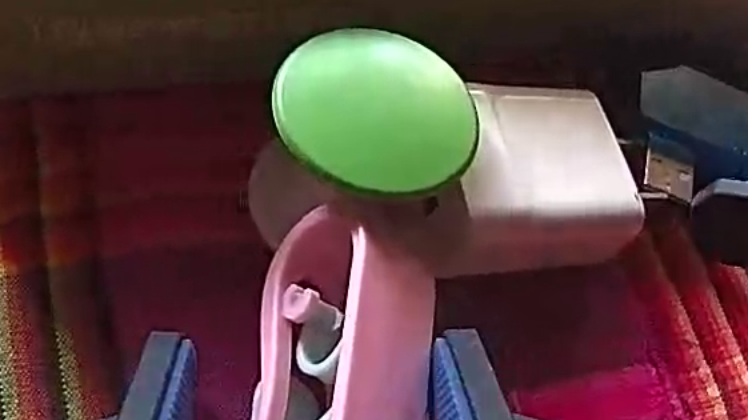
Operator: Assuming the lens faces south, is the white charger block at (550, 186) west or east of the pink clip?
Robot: West
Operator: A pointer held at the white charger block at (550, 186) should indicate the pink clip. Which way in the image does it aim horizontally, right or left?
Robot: Left
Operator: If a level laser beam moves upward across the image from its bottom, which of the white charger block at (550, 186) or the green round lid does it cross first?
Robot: The white charger block
